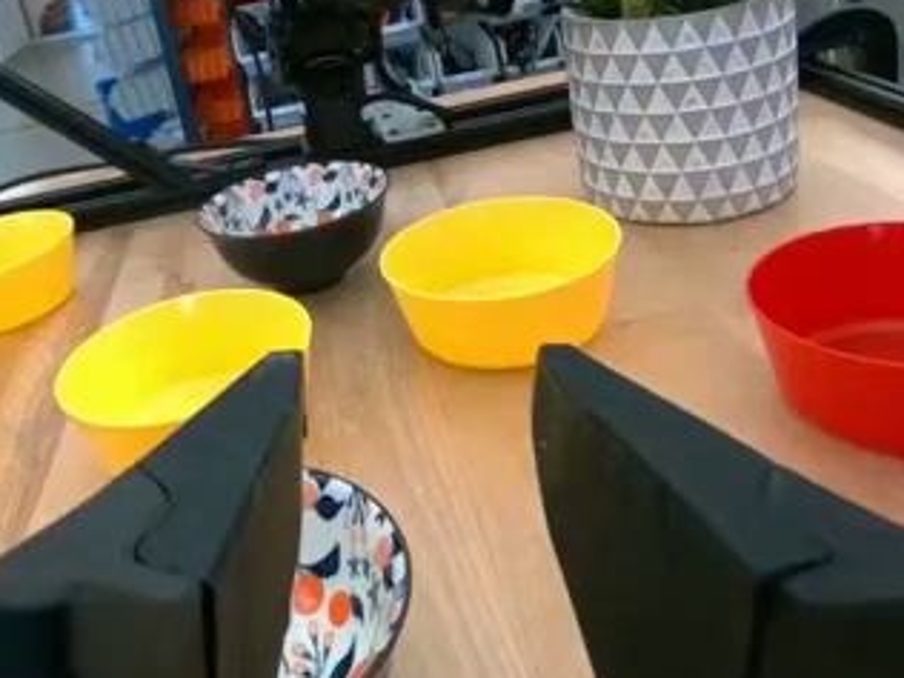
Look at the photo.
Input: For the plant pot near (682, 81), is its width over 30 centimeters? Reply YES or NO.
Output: NO
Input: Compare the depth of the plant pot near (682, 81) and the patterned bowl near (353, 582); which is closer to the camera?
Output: patterned bowl
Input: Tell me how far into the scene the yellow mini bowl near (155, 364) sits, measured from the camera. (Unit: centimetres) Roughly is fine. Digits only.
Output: 46
